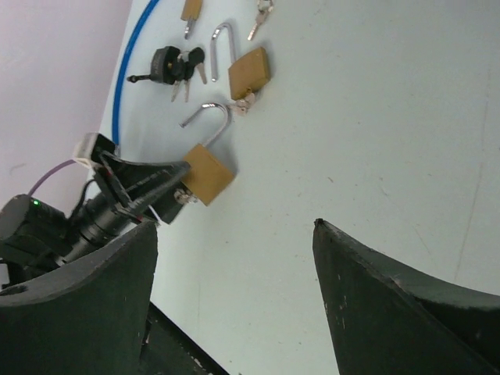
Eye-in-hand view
Fingertips: closer than 5 inches to the padlock at pixel [208, 173]?
=> no
